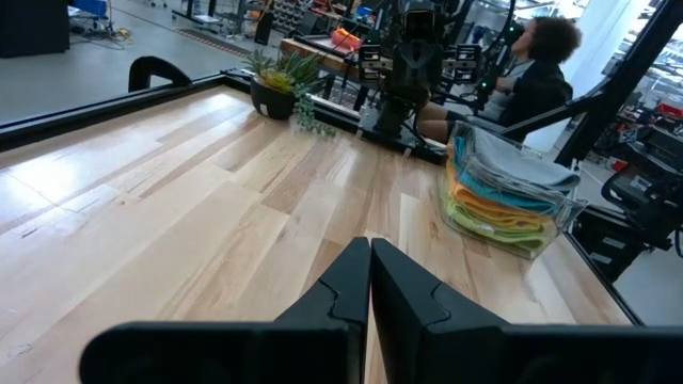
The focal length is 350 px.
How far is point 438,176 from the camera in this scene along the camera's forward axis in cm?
66.7

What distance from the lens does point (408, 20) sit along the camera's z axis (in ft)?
1.85

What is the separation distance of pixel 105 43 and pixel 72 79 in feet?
3.82

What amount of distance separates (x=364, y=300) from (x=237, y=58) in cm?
500.7

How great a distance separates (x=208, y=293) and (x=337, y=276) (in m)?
0.23

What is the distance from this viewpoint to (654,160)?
71.2 centimetres

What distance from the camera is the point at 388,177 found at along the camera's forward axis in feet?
1.92

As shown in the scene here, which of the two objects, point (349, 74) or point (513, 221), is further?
point (349, 74)

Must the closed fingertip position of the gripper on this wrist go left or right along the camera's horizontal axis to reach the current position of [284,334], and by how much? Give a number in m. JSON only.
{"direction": "left", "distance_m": 0.016}

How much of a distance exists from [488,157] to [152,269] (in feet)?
1.36

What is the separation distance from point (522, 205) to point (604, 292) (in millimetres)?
178

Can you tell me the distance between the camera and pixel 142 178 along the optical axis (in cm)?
36.7

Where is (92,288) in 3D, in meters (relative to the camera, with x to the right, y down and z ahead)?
(-0.179, 0.067, 0.243)

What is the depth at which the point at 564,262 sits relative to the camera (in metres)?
0.53

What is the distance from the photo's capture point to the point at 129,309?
0.24 meters

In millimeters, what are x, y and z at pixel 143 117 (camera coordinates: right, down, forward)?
(-282, -109, 483)

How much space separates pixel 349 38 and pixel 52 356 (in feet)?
7.38

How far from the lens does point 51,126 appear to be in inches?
14.91

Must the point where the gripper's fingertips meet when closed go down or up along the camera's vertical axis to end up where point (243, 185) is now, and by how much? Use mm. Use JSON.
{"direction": "up", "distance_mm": 31}

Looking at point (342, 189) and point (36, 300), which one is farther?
point (342, 189)

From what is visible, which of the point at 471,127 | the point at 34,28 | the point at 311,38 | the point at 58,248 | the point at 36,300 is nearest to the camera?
the point at 36,300

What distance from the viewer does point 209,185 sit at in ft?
1.30

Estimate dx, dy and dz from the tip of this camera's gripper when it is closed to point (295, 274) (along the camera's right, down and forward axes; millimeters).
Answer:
(-55, 55, 211)

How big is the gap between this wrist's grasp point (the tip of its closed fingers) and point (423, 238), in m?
0.35

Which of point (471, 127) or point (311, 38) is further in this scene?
point (311, 38)

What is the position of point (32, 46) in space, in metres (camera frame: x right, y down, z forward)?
(-2.395, -1.144, 2.636)

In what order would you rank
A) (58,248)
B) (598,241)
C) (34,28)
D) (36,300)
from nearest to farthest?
(36,300) → (58,248) → (598,241) → (34,28)
